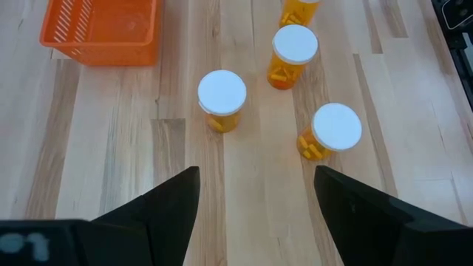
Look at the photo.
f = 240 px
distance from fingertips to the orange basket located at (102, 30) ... 315 millimetres.
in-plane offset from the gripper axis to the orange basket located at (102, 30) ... 189 millimetres to the left / 78 millimetres up.
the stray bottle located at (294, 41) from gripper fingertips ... 182 millimetres.
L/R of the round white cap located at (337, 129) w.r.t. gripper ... Right.
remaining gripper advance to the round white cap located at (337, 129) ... 108 millimetres.
